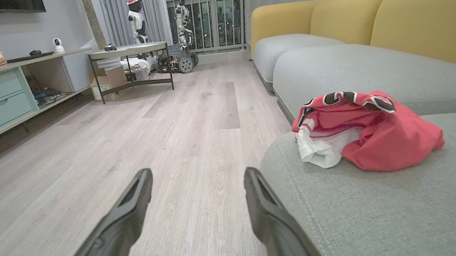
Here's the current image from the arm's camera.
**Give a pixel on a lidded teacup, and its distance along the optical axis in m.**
Lidded teacup not visible.

